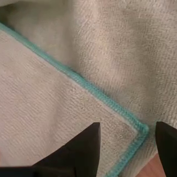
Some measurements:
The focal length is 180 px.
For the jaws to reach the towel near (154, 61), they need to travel 0.7 in right, 1.5 in up and 1.2 in forward.
